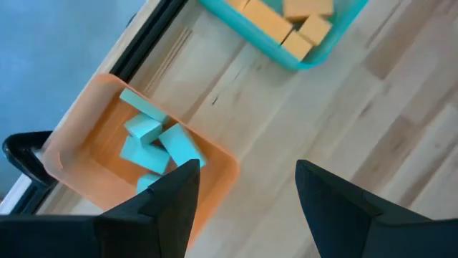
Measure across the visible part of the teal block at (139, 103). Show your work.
Actual size ≈ 6.2 cm
Endpoints: (122, 92), (166, 120)
Size in pixels = √((166 - 122)² + (120 - 92)²) = 52 px
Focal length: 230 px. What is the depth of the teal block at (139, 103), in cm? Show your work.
Distance from the camera = focal length × actual size / size in pixels = 230 × 6.2 / 52 = 27.4 cm
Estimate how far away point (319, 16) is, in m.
0.28
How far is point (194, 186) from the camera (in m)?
0.09
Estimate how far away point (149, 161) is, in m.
0.29
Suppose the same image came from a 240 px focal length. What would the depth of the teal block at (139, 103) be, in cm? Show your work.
Distance from the camera = focal length × actual size / size in pixels = 240 × 6.2 / 52 = 28.6 cm
